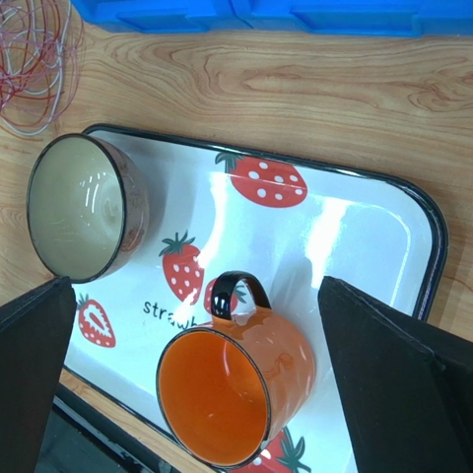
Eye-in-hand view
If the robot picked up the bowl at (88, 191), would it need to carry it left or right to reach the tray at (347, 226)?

Right.

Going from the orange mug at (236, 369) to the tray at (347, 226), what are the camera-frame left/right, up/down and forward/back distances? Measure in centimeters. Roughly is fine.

Right by 7 cm; up by 12 cm; back by 5 cm.

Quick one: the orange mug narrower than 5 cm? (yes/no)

No.

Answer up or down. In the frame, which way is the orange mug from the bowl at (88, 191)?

Down.

